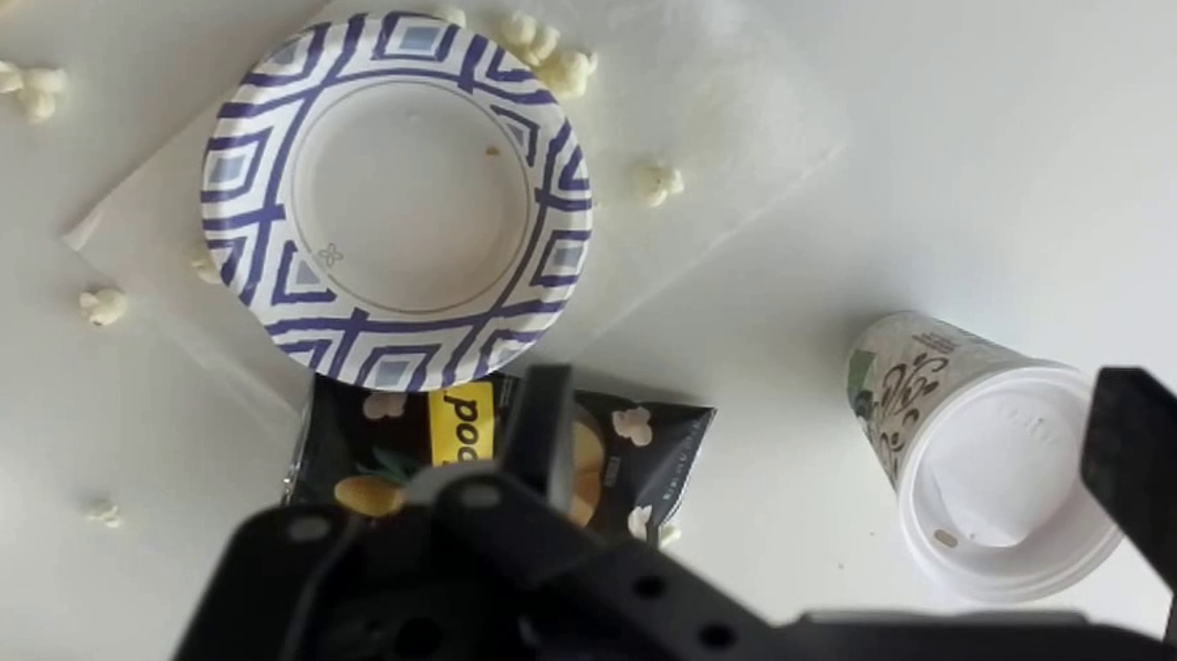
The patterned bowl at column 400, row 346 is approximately 146 mm in width.
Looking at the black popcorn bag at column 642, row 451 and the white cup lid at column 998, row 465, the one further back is the black popcorn bag.
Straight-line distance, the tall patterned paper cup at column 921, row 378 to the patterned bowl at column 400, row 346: 213 mm.
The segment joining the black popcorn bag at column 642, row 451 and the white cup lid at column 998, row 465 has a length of 147 mm.
